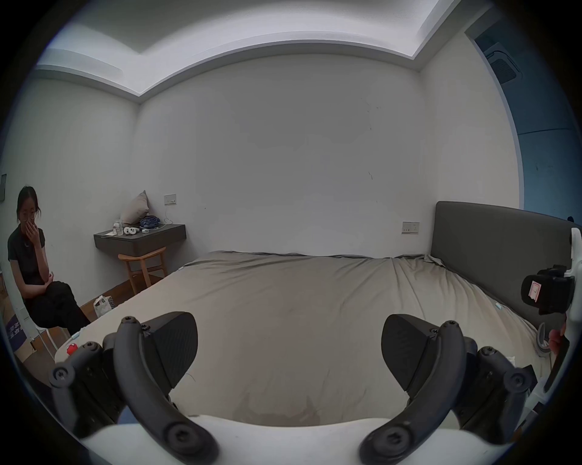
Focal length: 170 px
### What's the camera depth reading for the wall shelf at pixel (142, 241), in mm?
945 millimetres.

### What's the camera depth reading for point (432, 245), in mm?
1182 millimetres.

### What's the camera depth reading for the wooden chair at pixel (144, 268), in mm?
927 millimetres.

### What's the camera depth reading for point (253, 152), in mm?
1249 millimetres.

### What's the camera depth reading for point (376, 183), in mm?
1189 millimetres.

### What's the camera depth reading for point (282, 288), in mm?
854 millimetres.

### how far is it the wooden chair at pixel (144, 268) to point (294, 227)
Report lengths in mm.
1189 millimetres.

